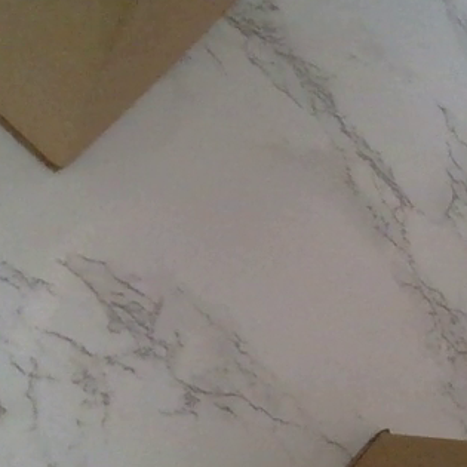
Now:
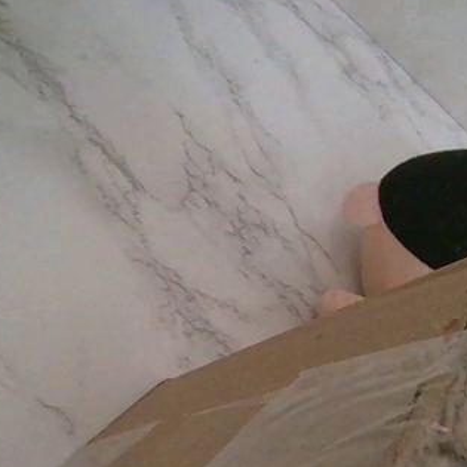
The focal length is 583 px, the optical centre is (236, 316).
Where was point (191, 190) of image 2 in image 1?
[455, 198]
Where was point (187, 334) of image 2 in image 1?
[451, 359]
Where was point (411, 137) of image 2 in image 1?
out of view
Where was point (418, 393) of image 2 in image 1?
out of view
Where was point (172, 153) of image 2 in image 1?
[436, 157]
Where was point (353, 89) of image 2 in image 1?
out of view
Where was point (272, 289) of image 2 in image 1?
out of view
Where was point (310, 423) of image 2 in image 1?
out of view
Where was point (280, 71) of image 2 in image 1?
out of view
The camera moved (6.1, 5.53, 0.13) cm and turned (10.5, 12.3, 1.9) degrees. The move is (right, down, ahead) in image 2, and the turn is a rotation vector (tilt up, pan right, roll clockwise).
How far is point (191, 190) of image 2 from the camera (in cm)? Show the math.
Match in image 1: (455, 198)
Lens distortion: small
Corrected for the turn = (455, 198) rotated by (-10.5, -12.3, -1.9) degrees = (316, 305)
Shift in x = 316 - 191 = 125 px
Pixels from centre = 316 - 236 = 80 px
Depth = (focal length * move right - pixels from centre * move ahead) / shift = (583 * 6.1 - 80 * 0.13) / 125 = (3556.3 - 10.4) / 125 = 3545.9 / 125 = 28.4 cm
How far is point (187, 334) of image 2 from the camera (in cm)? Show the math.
Match in image 1: (451, 359)
Lens distortion: small
Corrected for the turn = (451, 359) rotated by (-10.5, -12.3, -1.9) degrees = (324, 459)
Shift in x = 324 - 187 = 137 px
Pixels from centre = 324 - 236 = 88 px
Depth = (focal length * move right - pixels from centre * move ahead) / shift = (583 * 6.1 - 88 * 0.13) / 137 = (3556.3 - 11.44) / 137 = 3544.86 / 137 = 25.9 cm
